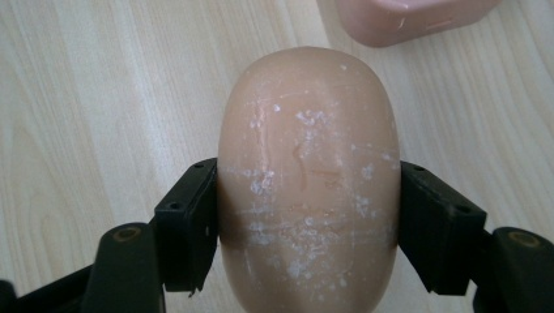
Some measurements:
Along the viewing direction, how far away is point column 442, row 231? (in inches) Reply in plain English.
Point column 442, row 231 is at a depth of 2.5in.

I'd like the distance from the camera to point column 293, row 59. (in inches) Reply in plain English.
The picture puts point column 293, row 59 at a depth of 3.0in.

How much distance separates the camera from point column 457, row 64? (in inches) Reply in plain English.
Point column 457, row 64 lies at roughly 6.0in from the camera.

